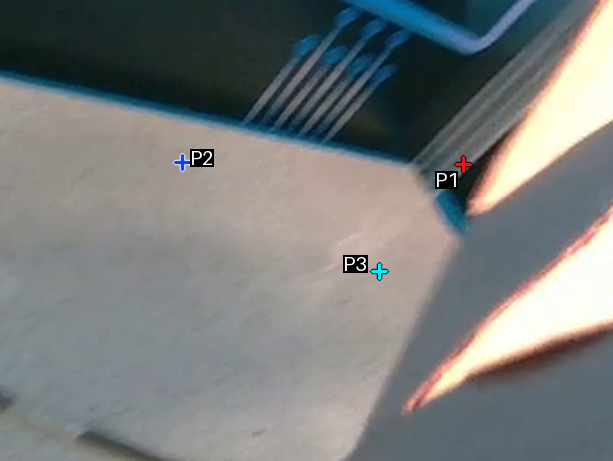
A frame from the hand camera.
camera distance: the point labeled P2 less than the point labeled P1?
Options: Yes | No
Yes
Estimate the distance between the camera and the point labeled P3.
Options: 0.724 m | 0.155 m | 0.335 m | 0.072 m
0.724 m
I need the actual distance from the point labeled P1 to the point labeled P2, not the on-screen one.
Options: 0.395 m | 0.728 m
0.395 m
